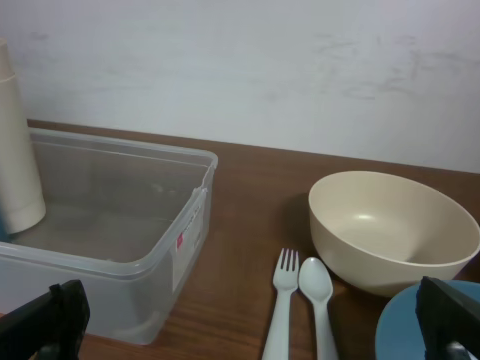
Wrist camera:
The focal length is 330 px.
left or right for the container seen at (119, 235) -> left
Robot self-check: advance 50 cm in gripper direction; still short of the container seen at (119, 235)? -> No.
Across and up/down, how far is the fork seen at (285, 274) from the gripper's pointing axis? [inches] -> right 1.6 and down 6.1
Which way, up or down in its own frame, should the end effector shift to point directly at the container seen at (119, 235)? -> down
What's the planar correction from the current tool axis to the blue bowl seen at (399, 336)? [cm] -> right 10.9 and down 12.4
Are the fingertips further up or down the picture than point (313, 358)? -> Up.
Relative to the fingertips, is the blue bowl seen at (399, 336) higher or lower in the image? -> Lower.
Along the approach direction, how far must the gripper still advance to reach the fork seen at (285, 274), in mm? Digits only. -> 188
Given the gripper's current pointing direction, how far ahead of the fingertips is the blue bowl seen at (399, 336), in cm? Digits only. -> 8.9
